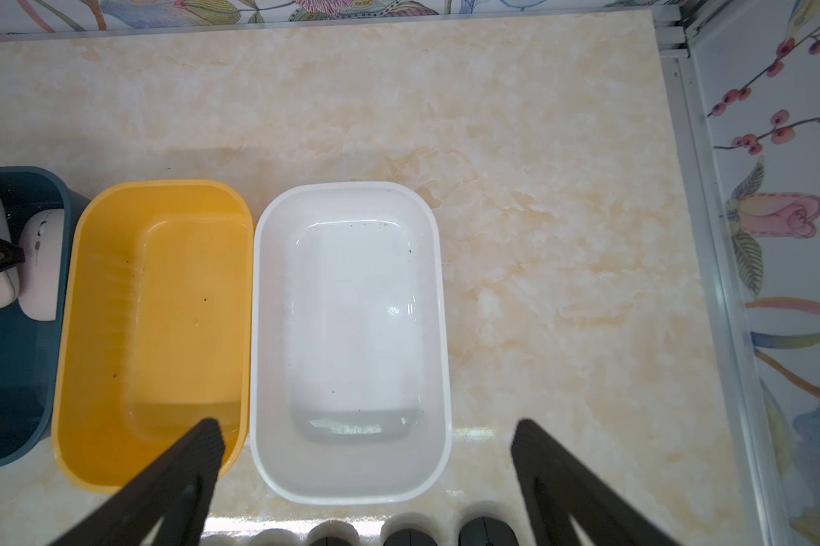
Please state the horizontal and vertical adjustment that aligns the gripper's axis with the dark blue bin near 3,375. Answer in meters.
It's 0.376 meters to the left and 0.149 meters down.
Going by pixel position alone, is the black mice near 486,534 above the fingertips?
No.
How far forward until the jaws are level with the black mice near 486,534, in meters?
0.086 meters forward.
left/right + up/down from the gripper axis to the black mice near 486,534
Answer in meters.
Aligning the claw with the black mice near 486,534 in the end effector's frame takes 0.106 meters to the right and 0.237 meters down.
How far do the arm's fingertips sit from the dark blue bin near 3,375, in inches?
The gap is 17.3 inches.
